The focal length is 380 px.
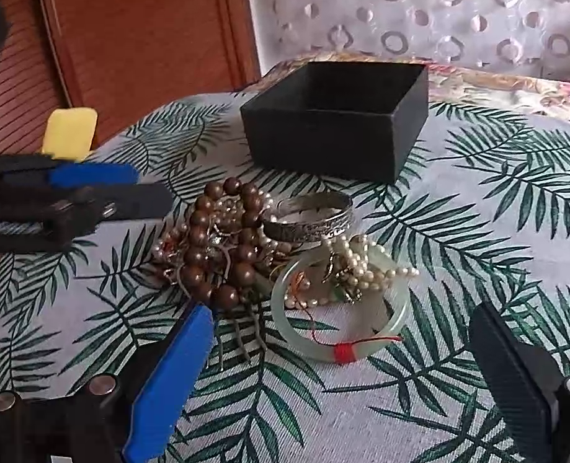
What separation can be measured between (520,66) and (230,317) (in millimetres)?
2150

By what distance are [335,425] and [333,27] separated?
2.31m

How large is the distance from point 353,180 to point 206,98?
1.067 feet

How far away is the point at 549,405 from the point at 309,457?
0.11m

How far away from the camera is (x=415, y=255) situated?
218mm

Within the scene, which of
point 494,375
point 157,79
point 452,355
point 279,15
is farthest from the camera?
point 279,15

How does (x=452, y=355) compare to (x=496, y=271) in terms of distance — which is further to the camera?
(x=496, y=271)

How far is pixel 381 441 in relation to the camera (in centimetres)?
14.1

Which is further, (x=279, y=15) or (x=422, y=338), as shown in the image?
(x=279, y=15)

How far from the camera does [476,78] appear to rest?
1153 mm

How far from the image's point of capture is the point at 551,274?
7.09 inches

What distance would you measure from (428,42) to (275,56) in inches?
39.54

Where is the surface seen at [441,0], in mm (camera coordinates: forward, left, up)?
(1644, -800, 1236)

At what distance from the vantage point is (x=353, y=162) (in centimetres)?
28.0

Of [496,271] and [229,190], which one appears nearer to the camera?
[496,271]

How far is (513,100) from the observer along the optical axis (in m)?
1.01

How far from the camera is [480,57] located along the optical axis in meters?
1.74

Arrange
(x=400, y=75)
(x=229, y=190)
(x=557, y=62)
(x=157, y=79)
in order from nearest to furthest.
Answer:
(x=229, y=190)
(x=400, y=75)
(x=157, y=79)
(x=557, y=62)

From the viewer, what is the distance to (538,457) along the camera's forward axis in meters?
0.06

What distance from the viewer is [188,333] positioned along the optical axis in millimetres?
99

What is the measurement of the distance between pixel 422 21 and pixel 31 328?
85.62 inches

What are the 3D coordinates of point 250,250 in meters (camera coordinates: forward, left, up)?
(0.225, 0.021, -0.011)

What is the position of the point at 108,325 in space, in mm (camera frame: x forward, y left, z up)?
(224, 116, -61)
